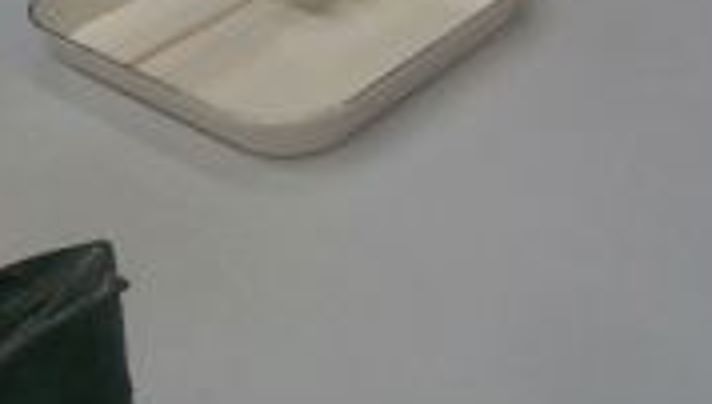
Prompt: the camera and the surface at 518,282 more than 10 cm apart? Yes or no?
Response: yes

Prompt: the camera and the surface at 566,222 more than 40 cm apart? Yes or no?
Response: no

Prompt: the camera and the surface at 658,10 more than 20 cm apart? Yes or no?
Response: yes

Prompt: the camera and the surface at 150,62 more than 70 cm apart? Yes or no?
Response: no

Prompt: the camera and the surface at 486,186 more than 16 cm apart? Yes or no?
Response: yes

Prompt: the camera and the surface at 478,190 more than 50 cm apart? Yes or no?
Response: no

